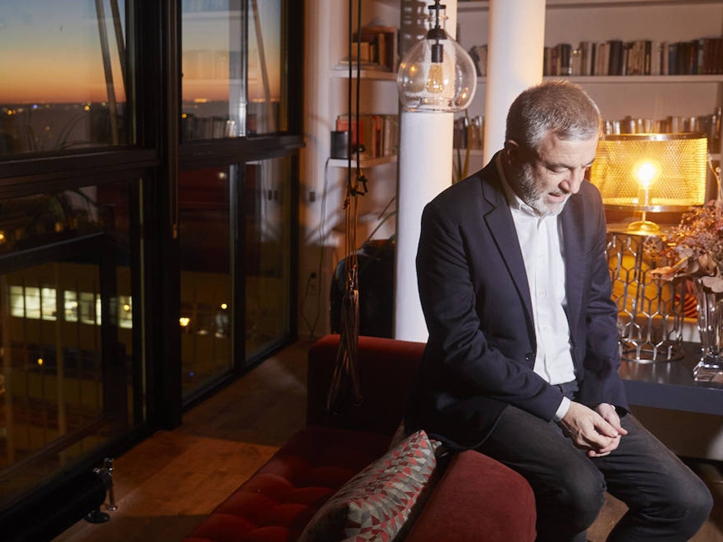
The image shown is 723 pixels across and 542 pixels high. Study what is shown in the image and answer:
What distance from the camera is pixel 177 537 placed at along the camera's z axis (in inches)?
131

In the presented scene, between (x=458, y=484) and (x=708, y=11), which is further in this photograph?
(x=708, y=11)

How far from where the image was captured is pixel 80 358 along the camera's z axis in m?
3.89

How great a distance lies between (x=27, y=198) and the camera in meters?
3.42

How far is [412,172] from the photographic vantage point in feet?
11.9

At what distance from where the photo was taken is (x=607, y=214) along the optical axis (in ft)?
21.7

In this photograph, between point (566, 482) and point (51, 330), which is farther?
point (51, 330)

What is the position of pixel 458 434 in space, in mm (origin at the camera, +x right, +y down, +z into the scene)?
(249, 419, 2443)

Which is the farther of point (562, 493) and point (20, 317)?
point (20, 317)

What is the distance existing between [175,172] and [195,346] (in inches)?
43.3

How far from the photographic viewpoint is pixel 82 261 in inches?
151

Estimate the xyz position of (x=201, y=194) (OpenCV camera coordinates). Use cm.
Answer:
(-82, -39, 490)

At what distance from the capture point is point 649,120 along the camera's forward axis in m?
6.79

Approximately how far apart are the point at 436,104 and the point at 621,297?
1233 mm

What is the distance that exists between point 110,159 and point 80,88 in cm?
30

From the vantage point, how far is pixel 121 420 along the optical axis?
166 inches

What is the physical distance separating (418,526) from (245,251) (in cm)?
360

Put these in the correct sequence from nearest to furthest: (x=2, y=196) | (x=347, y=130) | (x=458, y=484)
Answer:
(x=458, y=484), (x=2, y=196), (x=347, y=130)

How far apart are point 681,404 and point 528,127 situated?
149cm

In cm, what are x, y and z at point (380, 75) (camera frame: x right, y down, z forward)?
(12, -121, 589)

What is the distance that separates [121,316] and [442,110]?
1.78 metres

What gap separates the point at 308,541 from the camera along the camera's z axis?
195 centimetres

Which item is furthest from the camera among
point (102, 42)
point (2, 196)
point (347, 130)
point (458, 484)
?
point (347, 130)
